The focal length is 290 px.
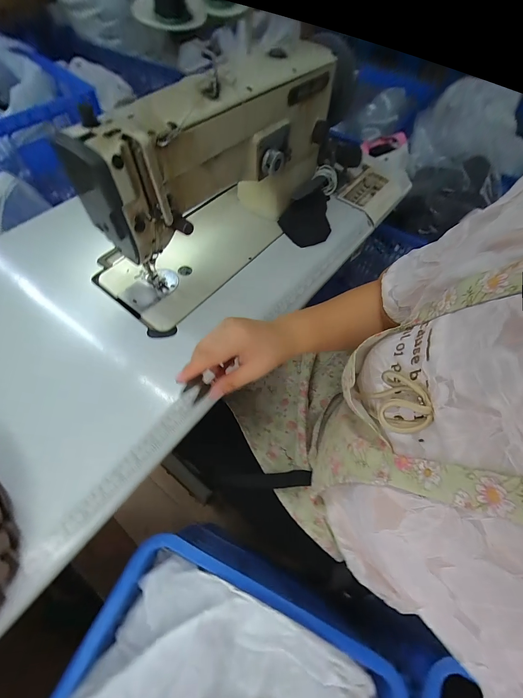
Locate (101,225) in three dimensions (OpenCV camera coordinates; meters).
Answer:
(-0.208, -0.160, 0.379)

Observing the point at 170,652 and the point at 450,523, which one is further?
the point at 170,652

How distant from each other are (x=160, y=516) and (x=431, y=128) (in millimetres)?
1401

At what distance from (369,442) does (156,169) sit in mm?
361

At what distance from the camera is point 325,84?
48.5 cm

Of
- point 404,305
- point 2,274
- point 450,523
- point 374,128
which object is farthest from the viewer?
point 374,128

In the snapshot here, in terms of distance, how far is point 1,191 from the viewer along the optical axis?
30.66 inches

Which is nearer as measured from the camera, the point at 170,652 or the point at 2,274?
the point at 170,652

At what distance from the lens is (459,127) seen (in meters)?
0.874

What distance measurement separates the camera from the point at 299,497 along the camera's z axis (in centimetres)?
46.1

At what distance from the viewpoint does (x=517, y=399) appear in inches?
7.01

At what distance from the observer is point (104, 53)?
1.366 metres

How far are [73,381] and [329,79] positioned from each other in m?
0.751

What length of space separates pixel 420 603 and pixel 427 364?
17.8 cm

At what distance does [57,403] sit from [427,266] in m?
0.709

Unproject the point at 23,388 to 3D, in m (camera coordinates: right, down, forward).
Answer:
(-0.472, 0.079, 0.581)

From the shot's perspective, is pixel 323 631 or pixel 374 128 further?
pixel 374 128

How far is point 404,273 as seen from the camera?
0.344 m

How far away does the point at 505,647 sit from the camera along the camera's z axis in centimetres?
17.0

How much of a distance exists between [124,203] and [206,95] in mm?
171

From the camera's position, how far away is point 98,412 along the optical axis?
26.18 inches

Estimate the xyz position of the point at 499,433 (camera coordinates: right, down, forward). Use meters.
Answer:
(0.146, 0.052, 0.180)

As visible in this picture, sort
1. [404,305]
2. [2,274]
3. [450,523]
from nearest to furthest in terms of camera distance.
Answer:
1. [450,523]
2. [404,305]
3. [2,274]
